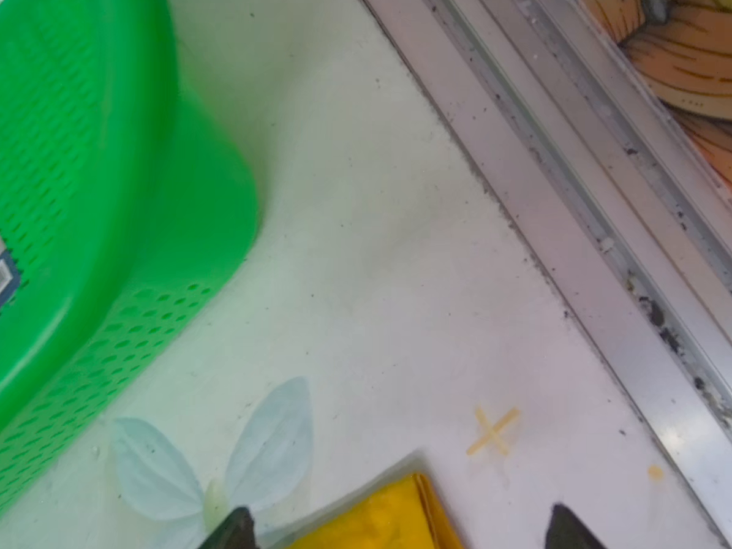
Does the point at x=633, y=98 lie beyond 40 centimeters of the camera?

no

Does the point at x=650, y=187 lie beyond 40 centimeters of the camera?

no

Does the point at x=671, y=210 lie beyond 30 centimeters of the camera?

no

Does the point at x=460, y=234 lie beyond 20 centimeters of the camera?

no

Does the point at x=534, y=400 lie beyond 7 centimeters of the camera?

yes

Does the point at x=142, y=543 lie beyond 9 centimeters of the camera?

yes

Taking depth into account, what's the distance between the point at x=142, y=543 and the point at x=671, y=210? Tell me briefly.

roughly 27.5 centimeters

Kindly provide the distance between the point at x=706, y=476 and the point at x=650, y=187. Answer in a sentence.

They're about 11.3 centimeters apart.

